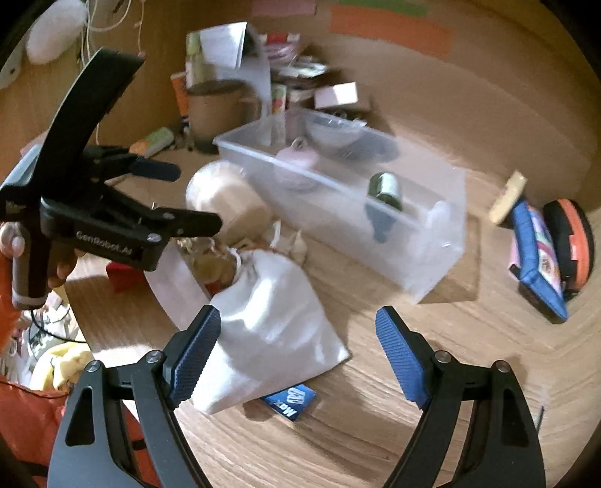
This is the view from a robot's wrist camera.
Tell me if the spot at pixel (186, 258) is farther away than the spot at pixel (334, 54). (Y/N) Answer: N
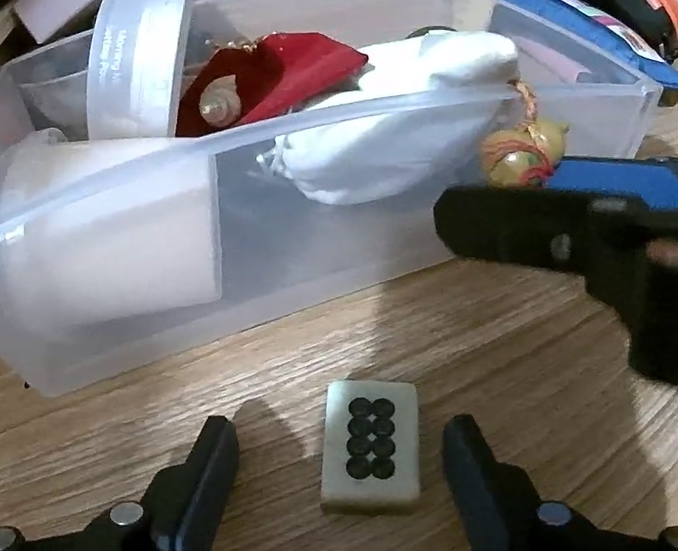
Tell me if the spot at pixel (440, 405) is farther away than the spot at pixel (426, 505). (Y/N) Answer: Y
